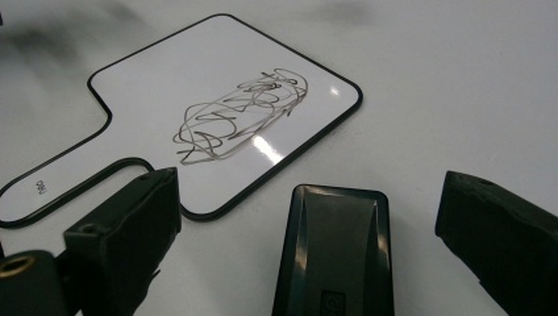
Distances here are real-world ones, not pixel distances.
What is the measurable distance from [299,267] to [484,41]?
26.8 centimetres

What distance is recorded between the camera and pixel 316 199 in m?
0.15

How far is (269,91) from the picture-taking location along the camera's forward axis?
0.23 m

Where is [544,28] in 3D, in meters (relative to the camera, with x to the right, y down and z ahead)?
(0.242, -0.118, 0.260)

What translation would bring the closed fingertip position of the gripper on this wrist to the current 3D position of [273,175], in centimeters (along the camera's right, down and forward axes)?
(-1.2, 0.5, 7.3)

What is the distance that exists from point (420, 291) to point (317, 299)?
0.06 meters

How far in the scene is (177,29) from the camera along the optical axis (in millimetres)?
311

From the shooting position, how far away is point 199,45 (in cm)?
28.3

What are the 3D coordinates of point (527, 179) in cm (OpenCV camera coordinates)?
(15.1, 1.3, 17.3)

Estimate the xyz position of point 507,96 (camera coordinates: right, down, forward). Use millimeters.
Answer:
(173, -46, 214)

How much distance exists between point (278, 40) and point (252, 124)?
0.384 feet

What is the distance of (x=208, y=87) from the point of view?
242mm

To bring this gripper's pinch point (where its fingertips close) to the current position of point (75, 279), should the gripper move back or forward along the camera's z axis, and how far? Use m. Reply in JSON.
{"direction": "back", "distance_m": 0.055}

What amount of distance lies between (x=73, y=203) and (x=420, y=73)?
0.28 meters

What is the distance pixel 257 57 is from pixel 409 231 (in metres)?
0.19

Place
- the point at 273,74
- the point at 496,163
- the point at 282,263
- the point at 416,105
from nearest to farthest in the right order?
the point at 282,263 < the point at 496,163 < the point at 416,105 < the point at 273,74

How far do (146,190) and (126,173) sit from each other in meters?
0.14

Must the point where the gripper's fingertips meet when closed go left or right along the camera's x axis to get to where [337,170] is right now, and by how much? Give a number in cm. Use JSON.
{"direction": "right", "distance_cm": 3.0}

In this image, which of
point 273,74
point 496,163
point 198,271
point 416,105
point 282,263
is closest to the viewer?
point 282,263

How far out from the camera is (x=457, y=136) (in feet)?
0.64

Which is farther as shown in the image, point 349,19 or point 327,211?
point 349,19

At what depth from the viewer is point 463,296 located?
140mm

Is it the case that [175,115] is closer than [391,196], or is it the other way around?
[391,196]

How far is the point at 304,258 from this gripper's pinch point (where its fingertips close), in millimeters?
43

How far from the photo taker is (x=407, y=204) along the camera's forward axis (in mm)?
170

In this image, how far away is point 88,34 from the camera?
0.32 meters

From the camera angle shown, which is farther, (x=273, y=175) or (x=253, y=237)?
(x=273, y=175)
